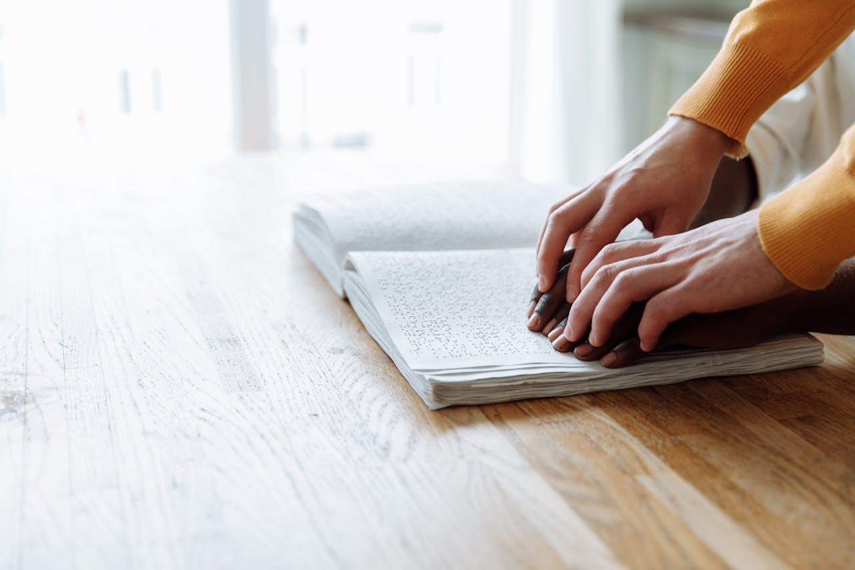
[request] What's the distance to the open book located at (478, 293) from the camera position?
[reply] 1.113 m, roughly.
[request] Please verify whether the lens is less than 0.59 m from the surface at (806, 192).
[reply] No.
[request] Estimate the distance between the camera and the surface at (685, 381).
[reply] Somewhere near 1.004 m.
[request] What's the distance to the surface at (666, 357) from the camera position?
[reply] I'd estimate 1.003 m.
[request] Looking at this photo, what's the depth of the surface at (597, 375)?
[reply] It's 0.979 m away.
